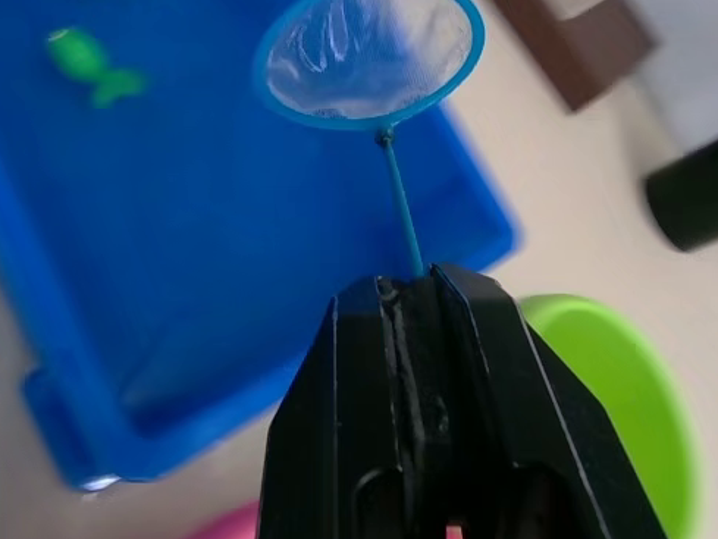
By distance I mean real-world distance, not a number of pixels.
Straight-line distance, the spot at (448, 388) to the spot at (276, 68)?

156 millimetres

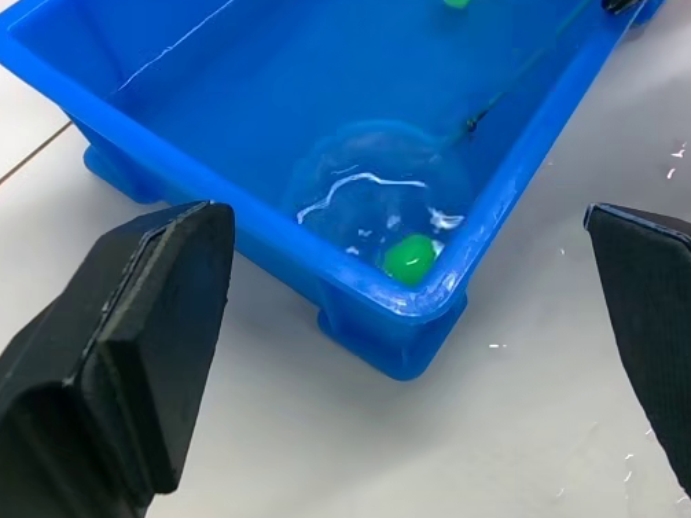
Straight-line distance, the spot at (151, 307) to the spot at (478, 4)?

285 millimetres

